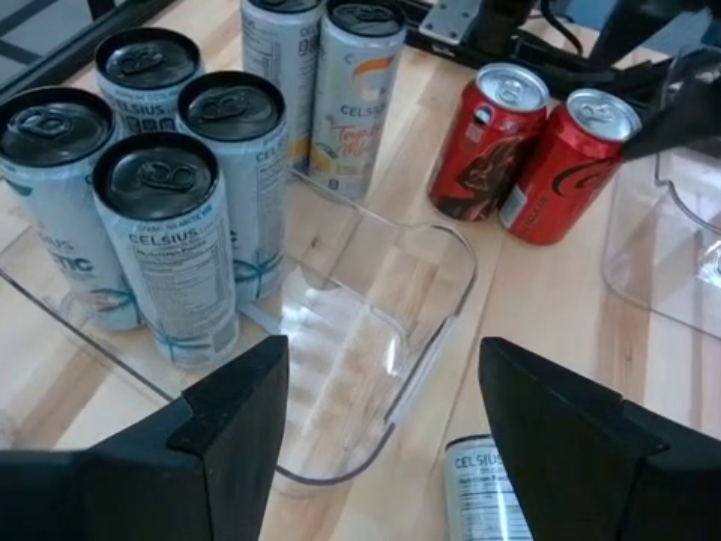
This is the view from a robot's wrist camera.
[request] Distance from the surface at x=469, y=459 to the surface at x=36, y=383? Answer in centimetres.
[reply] 27.7 centimetres.
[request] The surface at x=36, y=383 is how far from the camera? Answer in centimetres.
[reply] 30.6 centimetres.
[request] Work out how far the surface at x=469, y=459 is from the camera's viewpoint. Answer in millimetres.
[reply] 278 millimetres.
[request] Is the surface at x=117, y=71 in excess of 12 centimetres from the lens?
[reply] Yep.
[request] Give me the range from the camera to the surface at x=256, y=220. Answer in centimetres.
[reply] 28.2 centimetres.
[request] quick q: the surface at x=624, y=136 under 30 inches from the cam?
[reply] Yep.
